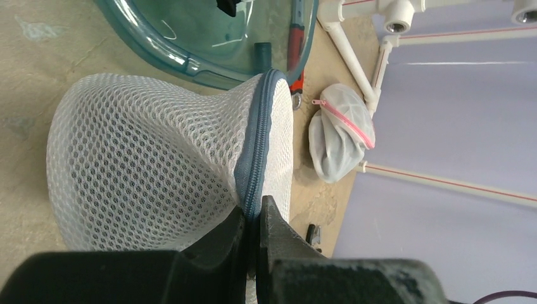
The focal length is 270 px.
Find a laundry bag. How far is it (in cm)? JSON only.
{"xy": [342, 129], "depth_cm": 46.8}
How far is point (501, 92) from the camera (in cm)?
73.1
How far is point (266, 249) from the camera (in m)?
0.078
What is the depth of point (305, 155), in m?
0.548
